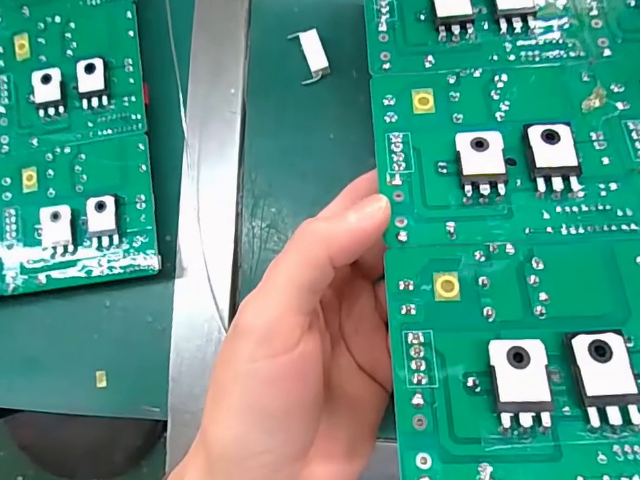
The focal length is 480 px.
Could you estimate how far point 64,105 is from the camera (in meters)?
0.25

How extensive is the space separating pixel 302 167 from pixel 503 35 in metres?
0.11

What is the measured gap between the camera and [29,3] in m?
0.26

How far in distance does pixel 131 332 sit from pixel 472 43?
216 millimetres

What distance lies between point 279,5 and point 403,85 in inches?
4.78

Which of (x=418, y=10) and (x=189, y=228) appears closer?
(x=418, y=10)

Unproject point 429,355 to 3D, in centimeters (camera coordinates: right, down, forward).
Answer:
(3.2, 3.4, 14.1)

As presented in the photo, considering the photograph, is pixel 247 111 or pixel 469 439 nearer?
pixel 469 439

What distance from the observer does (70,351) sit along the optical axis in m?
0.26

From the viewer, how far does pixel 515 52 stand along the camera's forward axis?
7.26 inches

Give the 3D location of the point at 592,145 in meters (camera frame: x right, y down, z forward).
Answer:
(0.095, -0.033, 0.166)

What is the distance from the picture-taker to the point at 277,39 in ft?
0.86

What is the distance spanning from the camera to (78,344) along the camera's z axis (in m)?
0.26

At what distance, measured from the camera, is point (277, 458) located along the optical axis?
0.15 metres

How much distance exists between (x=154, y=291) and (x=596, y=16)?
0.24 m

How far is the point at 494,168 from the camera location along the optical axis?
159 mm

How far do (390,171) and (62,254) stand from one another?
173 millimetres

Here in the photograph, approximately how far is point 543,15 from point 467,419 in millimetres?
157

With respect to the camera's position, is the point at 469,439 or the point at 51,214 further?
the point at 51,214

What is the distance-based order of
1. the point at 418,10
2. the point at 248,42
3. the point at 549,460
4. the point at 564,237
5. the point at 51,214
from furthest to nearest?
the point at 248,42 > the point at 51,214 > the point at 418,10 > the point at 564,237 > the point at 549,460

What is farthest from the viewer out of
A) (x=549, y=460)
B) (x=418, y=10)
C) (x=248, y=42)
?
(x=248, y=42)

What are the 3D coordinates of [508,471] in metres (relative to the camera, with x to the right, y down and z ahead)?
(0.051, 0.062, 0.128)

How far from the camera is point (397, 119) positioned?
176 mm
